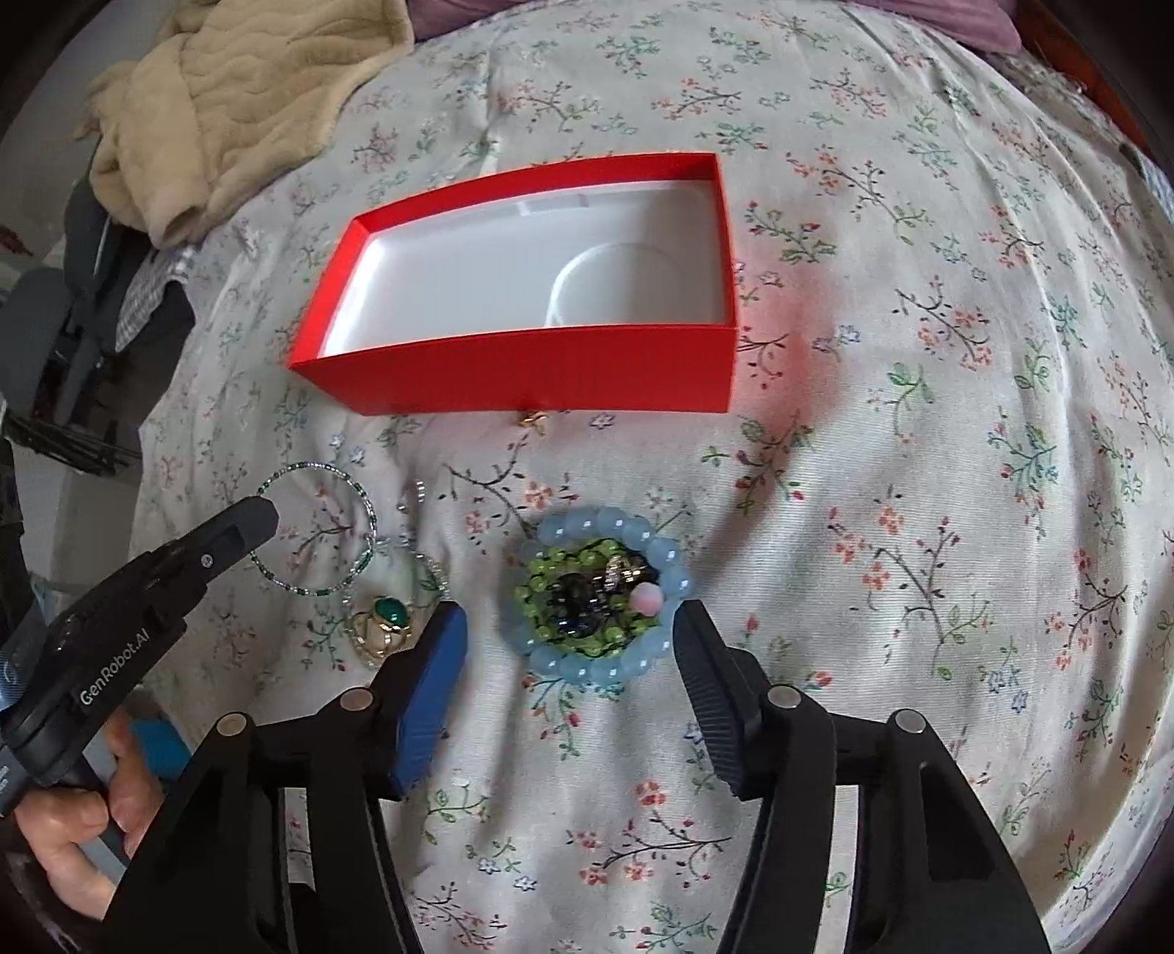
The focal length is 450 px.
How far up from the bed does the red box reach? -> 51 millimetres
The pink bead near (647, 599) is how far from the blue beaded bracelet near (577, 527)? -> 38 millimetres
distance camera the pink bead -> 153 millimetres
